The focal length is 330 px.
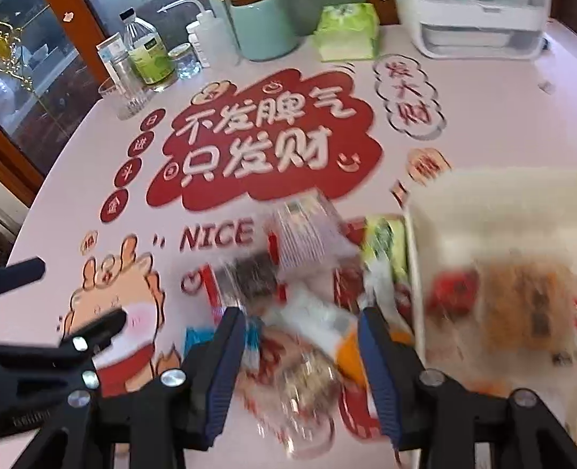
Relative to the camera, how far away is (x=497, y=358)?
18.4 cm

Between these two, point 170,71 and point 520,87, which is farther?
point 170,71

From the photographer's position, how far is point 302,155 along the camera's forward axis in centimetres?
39.4

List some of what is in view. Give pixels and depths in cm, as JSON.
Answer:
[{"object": "green packet", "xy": [385, 242], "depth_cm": 28.4}, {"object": "brown biscuit pack", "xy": [524, 306], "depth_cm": 19.3}, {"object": "white bin", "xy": [412, 237], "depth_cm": 20.5}]

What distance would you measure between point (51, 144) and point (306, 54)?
1.422m

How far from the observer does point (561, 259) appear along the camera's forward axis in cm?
23.4

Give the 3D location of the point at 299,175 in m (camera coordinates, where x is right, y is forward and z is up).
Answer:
(0.012, 0.377, 0.068)

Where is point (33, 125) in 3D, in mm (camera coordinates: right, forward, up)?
(-1208, 1132, 506)

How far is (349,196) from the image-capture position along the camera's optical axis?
34.3cm

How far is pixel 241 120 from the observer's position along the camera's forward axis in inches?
18.46

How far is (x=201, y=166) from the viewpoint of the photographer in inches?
17.12

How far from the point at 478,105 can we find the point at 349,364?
37.7cm

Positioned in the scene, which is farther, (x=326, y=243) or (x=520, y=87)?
(x=520, y=87)

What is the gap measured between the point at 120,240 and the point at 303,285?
0.264 metres

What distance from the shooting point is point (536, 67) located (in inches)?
15.21

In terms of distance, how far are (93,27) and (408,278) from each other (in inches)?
32.15

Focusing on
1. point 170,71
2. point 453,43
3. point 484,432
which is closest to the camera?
point 484,432

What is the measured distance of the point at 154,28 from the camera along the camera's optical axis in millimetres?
585
